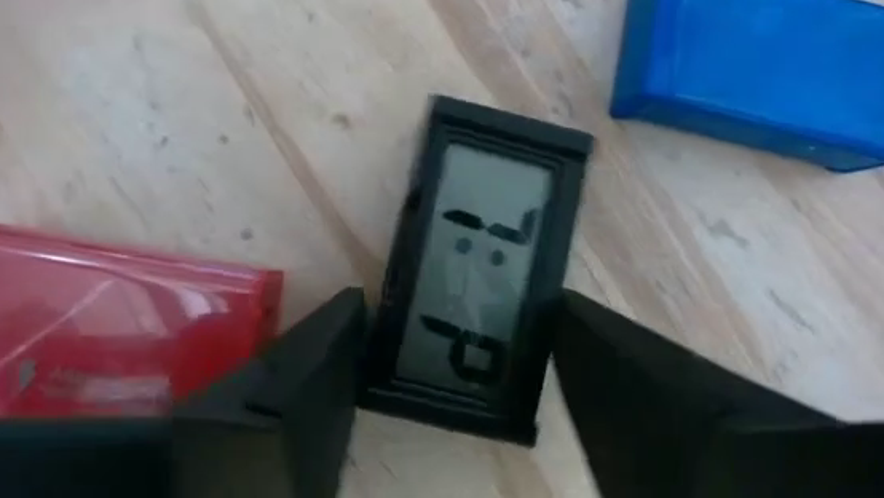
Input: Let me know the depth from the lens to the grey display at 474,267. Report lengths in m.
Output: 0.098 m
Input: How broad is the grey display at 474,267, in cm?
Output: 2.0 cm
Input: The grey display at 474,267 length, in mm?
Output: 45 mm
